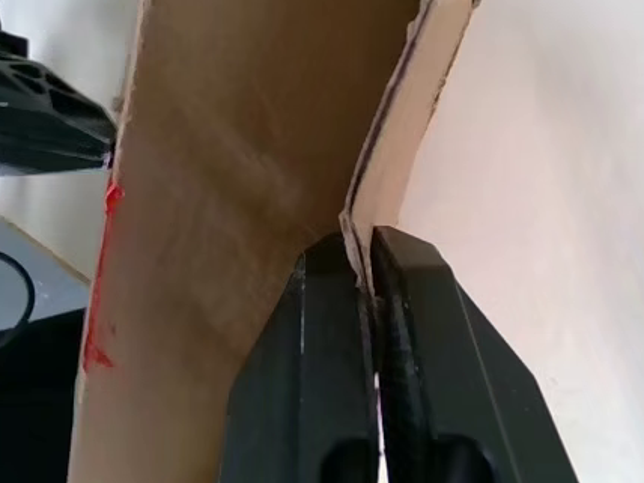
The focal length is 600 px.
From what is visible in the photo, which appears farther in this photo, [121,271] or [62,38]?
[62,38]

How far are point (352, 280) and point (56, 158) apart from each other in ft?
0.334

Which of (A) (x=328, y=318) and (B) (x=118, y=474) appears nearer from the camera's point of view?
(A) (x=328, y=318)

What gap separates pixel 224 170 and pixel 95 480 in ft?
0.224

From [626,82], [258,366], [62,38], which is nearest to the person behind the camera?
[258,366]

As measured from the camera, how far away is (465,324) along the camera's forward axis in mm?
70

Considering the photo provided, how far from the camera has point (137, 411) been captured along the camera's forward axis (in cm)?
12.1

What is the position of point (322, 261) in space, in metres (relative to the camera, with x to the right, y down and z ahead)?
(0.000, 0.002, 0.079)

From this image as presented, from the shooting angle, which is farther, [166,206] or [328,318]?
[166,206]

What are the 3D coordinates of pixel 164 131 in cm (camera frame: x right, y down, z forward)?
(-2.8, -2.0, 10.7)

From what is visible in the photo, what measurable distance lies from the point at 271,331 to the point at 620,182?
118 mm

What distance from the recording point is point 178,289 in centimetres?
11.5

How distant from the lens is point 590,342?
164mm

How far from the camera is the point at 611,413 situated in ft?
0.542

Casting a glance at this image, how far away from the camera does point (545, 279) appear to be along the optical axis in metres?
0.167

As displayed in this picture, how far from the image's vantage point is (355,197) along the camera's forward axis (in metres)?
0.086

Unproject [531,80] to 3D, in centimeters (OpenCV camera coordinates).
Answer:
(5.6, -4.3, 15.5)

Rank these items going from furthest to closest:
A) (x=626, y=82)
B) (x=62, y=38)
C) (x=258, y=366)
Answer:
1. (x=62, y=38)
2. (x=626, y=82)
3. (x=258, y=366)

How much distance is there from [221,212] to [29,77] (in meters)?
0.081

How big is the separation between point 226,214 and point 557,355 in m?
0.109

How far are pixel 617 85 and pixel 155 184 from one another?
114 mm

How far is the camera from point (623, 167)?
0.149 metres

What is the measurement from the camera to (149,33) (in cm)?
10.1
